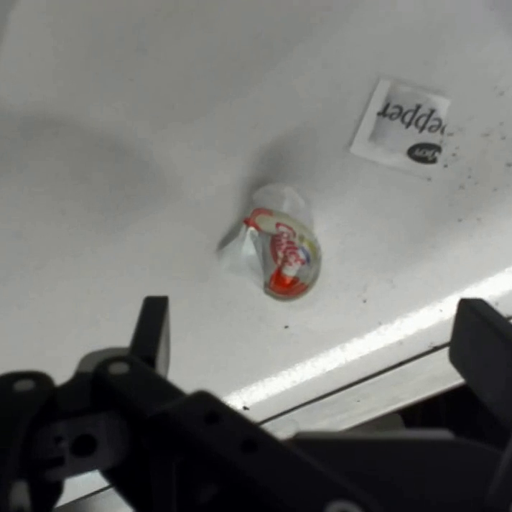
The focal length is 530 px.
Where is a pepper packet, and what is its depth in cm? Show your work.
Pixel: (403, 125)
Endpoints: (364, 112), (443, 141)
Apparent size = √((443 - 364)² + (141 - 112)²) = 84 px
True size ≈ 2.8 cm
Depth = focal length × true size / apparent size = 530 × 2.8 / 84 = 17.7 cm
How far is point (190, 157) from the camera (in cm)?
19.2
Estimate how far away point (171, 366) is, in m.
0.224
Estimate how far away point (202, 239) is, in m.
0.202
